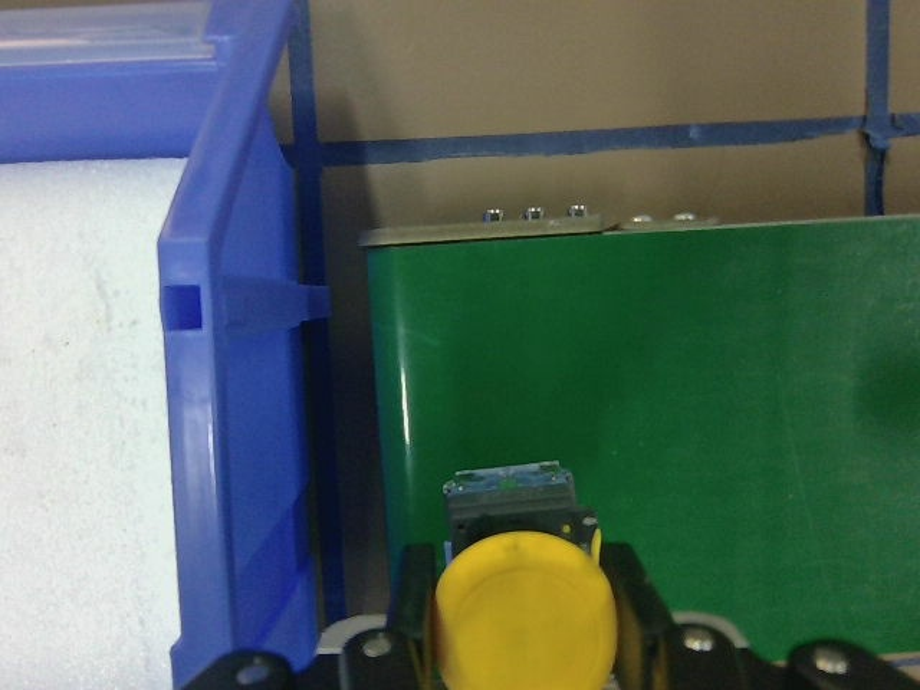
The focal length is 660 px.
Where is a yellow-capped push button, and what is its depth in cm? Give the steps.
Location: (525, 621)
Endpoints: (437, 610), (614, 610)
Span in pixels = 614 - 437 = 177 px
Real span ≈ 3.5 cm
Depth = focal length * real span / span in pixels = 660 * 3.5 / 177 = 13.1 cm
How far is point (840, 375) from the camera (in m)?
0.219
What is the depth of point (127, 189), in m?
0.259
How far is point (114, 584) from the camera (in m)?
0.267
